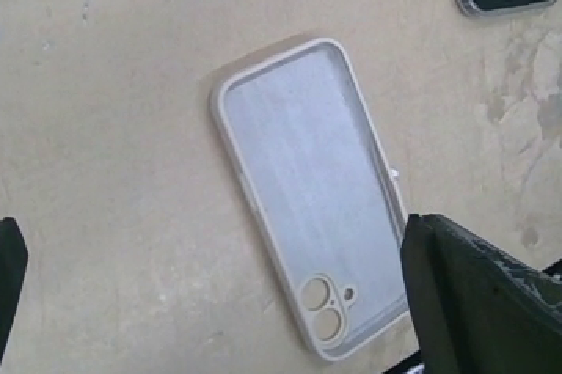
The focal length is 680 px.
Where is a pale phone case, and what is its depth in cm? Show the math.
Position in the image: (288, 106)
Opposite edges: (269, 58), (377, 335)
Span in pixels = √((377 − 269)² + (335 − 58)²) = 297 px
Actual span ≈ 15.5 cm
Depth = focal length × actual span ÷ span in pixels = 680 × 15.5 ÷ 297 = 35.5 cm
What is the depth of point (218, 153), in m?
0.317
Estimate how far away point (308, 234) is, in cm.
33.6
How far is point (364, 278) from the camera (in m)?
0.350
